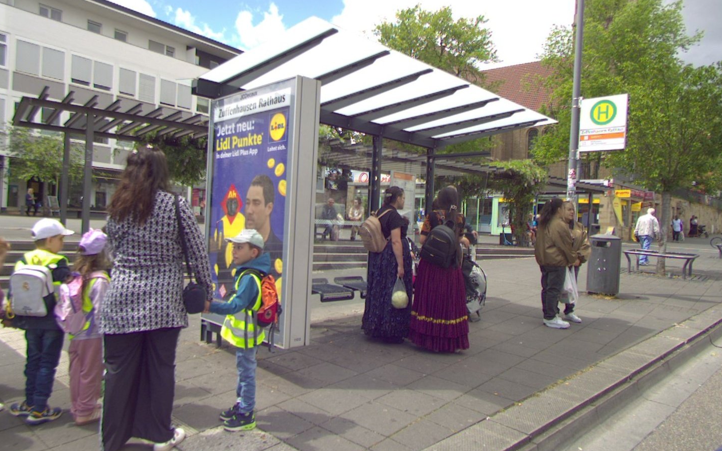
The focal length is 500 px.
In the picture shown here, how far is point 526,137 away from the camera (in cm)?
5864

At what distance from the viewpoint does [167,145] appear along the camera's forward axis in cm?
264

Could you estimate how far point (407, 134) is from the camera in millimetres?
6869

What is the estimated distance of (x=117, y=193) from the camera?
2.54 metres

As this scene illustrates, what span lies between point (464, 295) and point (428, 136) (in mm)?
2189

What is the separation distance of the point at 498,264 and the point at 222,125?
31.9 feet

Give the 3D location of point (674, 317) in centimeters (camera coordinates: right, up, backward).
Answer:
(429, -122, -733)

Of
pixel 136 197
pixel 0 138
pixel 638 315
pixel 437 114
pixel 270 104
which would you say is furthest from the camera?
pixel 0 138

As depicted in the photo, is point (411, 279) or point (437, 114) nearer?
point (411, 279)

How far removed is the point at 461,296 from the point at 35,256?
496 cm

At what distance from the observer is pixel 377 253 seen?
17.2ft

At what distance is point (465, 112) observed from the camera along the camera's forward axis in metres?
6.33

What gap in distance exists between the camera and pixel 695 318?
735cm

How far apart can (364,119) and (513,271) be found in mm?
6979

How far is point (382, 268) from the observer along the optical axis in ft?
16.9

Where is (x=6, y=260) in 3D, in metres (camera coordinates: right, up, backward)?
(-2.24, -0.22, -2.95)

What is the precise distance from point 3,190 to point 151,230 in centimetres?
3005

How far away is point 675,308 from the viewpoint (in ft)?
26.5

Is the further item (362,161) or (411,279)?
(362,161)

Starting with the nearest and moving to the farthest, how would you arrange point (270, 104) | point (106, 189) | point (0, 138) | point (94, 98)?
point (270, 104) < point (94, 98) < point (0, 138) < point (106, 189)

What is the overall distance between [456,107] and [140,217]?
4.08m

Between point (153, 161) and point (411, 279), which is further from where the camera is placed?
point (411, 279)

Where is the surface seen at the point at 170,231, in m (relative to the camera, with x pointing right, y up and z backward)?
(-1.03, -0.03, -2.60)
